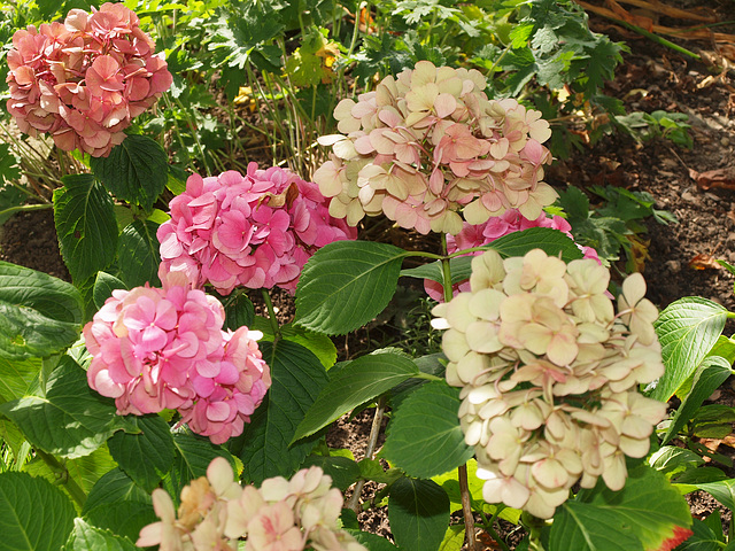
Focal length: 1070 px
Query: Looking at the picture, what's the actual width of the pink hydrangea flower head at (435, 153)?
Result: approximately 15.6 cm
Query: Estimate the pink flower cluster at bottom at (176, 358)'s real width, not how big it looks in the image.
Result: approximately 11.4 cm
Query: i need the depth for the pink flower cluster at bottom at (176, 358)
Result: approximately 65.8 cm
